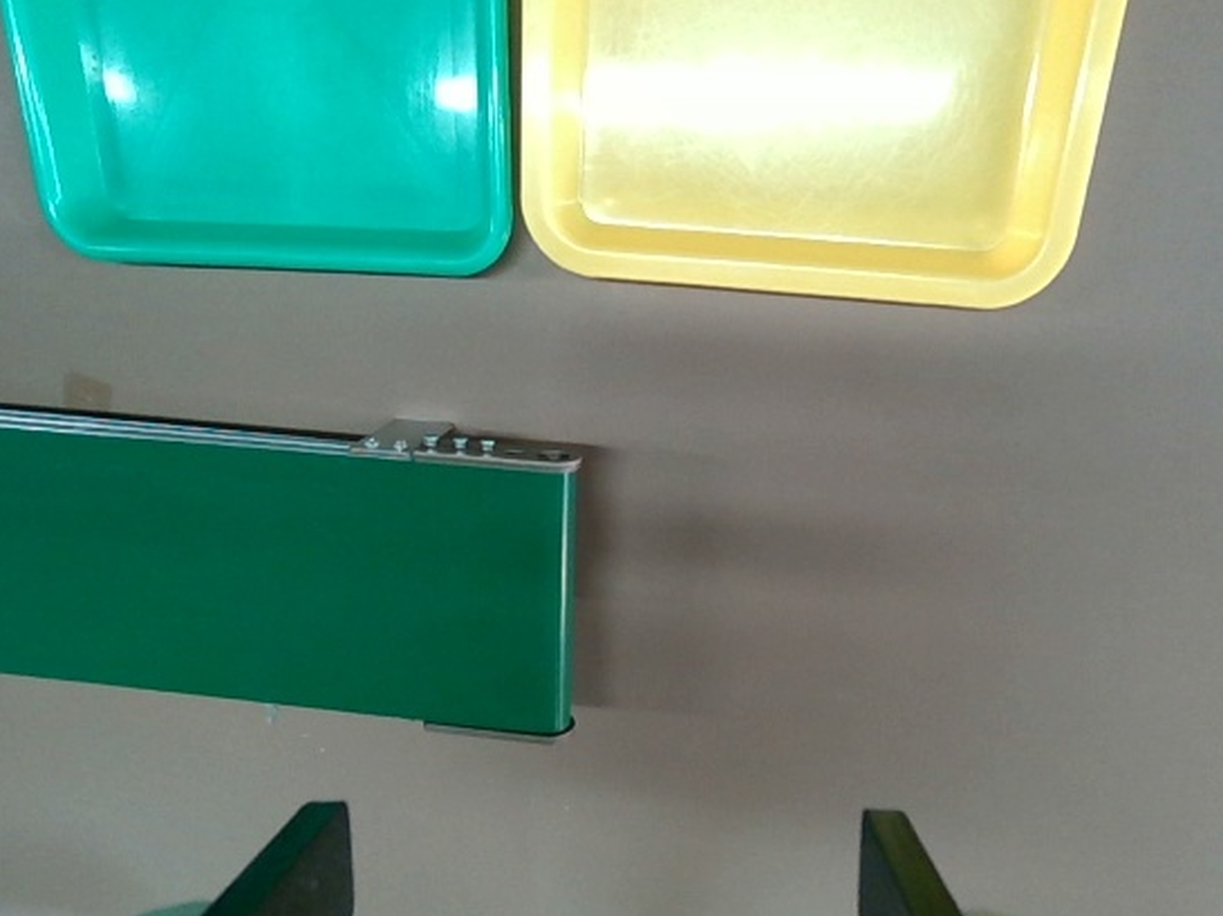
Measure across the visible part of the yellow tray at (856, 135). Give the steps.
Actual size ≈ 26.6 cm
Opposite edges: (523, 141), (1096, 141)
Apparent size = 1096 − 523 = 573 px
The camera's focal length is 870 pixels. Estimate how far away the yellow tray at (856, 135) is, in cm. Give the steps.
Depth = focal length × actual size / apparent size = 870 × 26.6 / 573 = 40.4 cm
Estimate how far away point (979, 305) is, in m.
0.420
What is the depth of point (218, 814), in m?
0.607
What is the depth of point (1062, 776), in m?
0.528
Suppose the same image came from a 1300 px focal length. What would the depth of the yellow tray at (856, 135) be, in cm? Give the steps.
Depth = focal length × actual size / apparent size = 1300 × 26.6 / 573 = 60.3 cm
